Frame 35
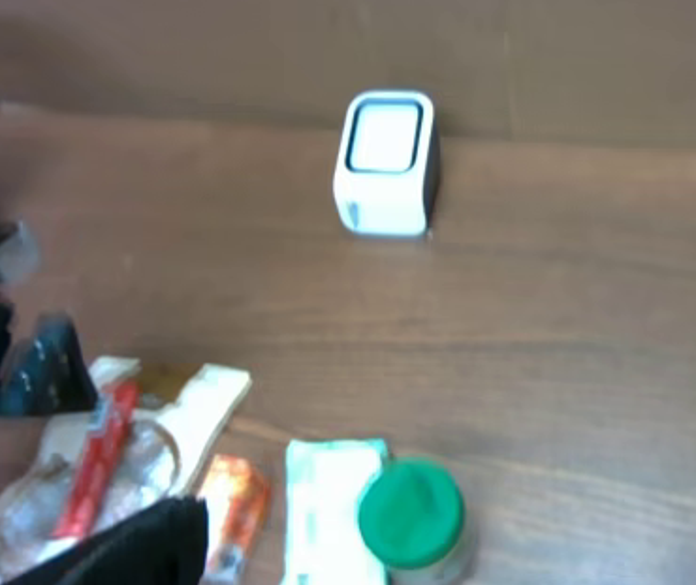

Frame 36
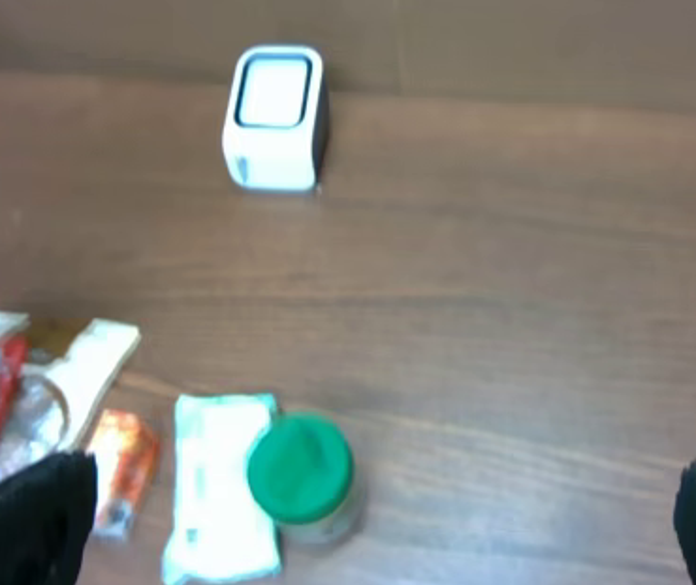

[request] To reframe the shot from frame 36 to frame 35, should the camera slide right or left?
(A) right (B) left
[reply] B
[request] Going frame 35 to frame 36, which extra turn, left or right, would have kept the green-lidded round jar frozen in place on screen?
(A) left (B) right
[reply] A
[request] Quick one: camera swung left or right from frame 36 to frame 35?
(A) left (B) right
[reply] A
